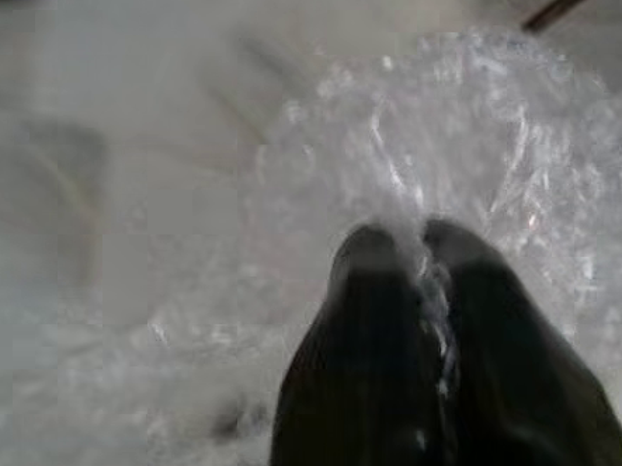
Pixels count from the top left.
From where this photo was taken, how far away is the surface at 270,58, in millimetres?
I'd estimate 808 millimeters.

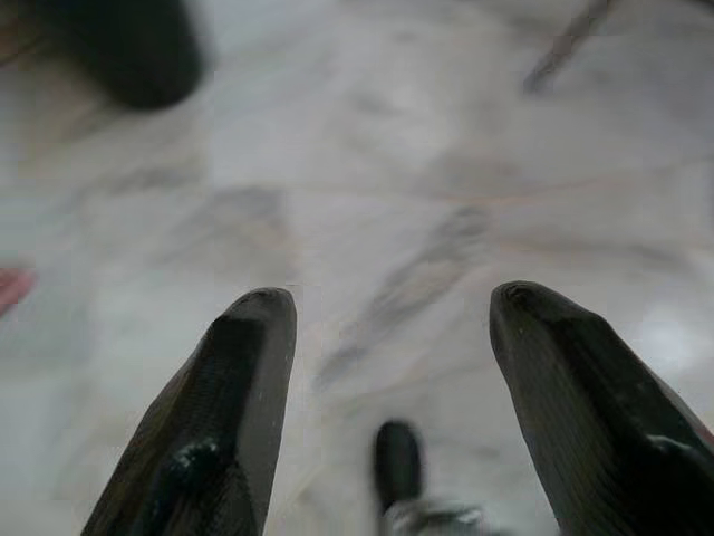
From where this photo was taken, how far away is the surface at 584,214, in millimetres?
I'd estimate 810 millimeters.

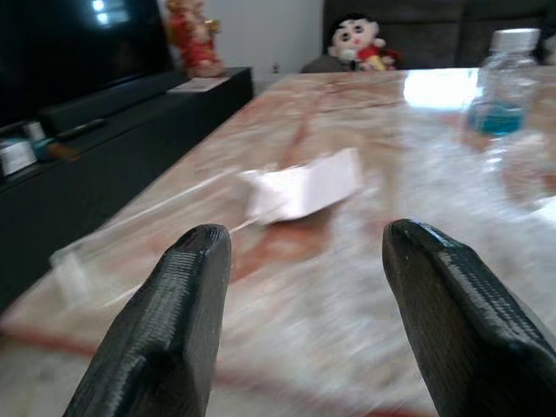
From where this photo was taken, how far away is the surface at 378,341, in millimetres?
I'd estimate 209 millimeters.

